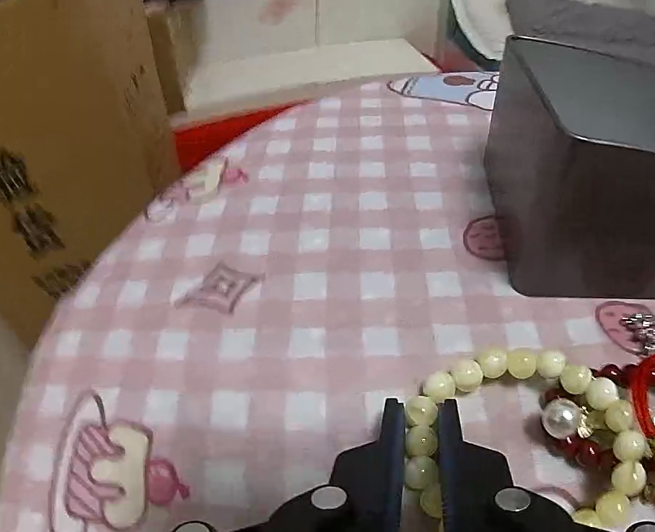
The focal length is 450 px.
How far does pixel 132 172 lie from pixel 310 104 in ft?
1.68

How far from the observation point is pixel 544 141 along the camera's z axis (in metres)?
0.12

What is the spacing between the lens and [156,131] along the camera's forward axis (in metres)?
0.79

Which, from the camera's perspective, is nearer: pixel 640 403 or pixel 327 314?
pixel 640 403

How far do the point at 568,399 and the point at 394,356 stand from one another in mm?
56

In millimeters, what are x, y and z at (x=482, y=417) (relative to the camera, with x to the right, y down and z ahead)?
(44, 44, 120)

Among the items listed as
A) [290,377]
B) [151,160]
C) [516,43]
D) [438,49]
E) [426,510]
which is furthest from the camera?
[438,49]

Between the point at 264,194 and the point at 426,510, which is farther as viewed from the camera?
the point at 264,194

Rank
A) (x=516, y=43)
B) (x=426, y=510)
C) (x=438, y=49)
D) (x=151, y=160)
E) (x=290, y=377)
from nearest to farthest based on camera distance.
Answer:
(x=426, y=510) < (x=290, y=377) < (x=516, y=43) < (x=151, y=160) < (x=438, y=49)

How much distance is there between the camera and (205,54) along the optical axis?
1181 millimetres

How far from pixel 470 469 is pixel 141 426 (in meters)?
0.10

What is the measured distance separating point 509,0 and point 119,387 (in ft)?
4.21

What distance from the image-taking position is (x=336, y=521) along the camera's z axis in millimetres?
71

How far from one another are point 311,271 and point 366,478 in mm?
93

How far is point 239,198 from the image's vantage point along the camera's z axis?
200mm

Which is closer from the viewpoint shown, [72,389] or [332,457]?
[332,457]

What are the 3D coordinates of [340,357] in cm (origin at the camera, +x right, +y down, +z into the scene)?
(0.4, 2.9, 13.9)

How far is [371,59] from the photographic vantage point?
43.76 inches

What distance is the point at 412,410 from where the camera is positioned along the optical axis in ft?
0.39

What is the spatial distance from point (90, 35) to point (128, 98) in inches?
6.11

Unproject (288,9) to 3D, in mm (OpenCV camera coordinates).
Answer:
(-145, -737, 1137)

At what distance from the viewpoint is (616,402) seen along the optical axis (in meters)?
0.10

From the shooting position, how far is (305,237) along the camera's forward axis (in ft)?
0.58
